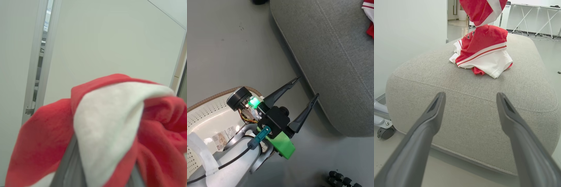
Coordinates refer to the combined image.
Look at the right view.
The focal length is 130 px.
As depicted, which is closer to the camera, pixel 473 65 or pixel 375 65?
pixel 473 65

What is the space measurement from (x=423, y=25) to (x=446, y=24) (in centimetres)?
37.3

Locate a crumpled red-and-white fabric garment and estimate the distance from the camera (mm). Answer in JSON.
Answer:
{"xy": [483, 57], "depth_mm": 345}

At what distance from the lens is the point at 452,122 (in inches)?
13.00

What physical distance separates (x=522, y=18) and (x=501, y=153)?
3580 millimetres

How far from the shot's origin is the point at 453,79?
1.122 ft

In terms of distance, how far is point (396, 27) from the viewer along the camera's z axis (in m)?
0.651

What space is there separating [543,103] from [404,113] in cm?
37.6

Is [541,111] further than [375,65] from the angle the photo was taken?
No

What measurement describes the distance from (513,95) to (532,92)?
0.167 ft

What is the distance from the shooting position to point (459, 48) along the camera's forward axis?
0.415 m

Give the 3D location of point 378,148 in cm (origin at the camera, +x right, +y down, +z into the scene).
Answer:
(-35.3, 22.0, 49.9)

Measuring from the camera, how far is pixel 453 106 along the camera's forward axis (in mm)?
319

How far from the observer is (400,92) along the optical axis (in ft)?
1.192

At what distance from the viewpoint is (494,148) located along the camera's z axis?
324 millimetres

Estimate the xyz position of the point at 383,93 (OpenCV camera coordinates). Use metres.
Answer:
(-0.442, 0.000, 0.663)

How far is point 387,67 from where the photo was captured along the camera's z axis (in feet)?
2.156

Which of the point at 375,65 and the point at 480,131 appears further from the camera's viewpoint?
the point at 375,65
